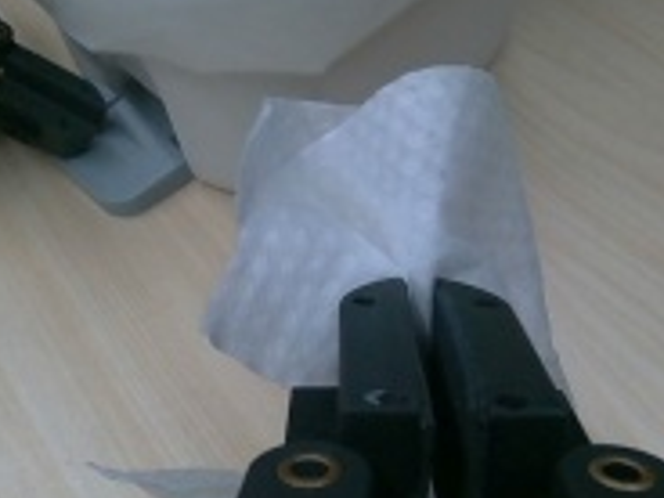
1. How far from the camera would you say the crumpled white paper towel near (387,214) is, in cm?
about 13.1 cm
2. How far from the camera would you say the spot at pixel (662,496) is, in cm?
about 6.4 cm
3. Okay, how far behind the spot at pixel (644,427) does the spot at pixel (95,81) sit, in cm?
about 9.5 cm
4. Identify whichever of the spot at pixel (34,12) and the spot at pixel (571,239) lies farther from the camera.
the spot at pixel (34,12)
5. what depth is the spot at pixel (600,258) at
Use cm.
about 28.9 cm
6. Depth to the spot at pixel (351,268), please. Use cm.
about 13.2 cm
